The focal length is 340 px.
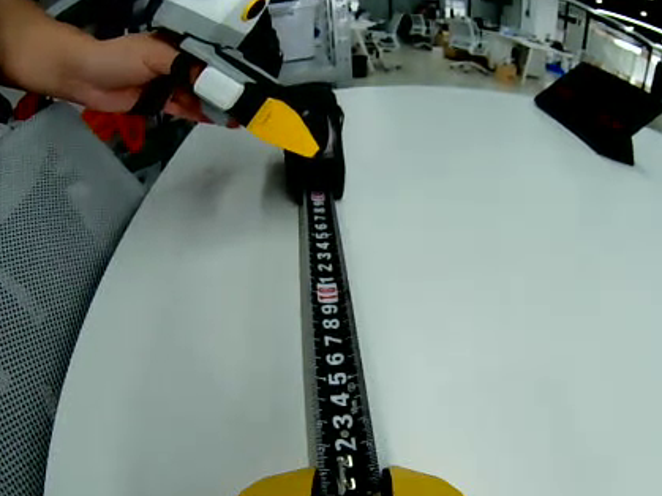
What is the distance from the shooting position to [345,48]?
878 mm

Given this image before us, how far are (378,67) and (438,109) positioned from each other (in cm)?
376.0

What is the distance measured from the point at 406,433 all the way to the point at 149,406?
0.133m

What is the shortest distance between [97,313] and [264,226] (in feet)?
0.472

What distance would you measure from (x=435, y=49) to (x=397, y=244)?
16.686ft

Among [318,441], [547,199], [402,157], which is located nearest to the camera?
[318,441]

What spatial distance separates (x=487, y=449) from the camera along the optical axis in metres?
0.115

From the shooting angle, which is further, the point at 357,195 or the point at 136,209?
the point at 136,209

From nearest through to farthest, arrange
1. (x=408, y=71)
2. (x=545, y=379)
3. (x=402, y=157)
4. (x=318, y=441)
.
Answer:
1. (x=318, y=441)
2. (x=545, y=379)
3. (x=402, y=157)
4. (x=408, y=71)

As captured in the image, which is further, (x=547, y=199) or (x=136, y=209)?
(x=136, y=209)

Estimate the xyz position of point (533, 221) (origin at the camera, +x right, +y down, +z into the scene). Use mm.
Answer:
(158, -26, 230)

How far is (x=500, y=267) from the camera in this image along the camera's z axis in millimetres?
196

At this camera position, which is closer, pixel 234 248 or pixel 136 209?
pixel 234 248

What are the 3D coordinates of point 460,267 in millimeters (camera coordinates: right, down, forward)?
(81, 11, 199)

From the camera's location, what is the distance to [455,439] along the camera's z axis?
0.121 meters

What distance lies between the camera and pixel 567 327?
6.16 inches

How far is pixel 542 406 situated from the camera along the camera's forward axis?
12.5cm

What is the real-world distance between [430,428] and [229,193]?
25.1cm

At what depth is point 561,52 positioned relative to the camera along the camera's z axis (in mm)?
3139

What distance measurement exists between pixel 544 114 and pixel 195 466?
612 mm

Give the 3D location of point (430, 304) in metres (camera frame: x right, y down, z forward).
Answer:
(0.056, 0.031, 0.180)

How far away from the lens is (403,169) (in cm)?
29.5

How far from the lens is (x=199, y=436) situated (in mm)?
132
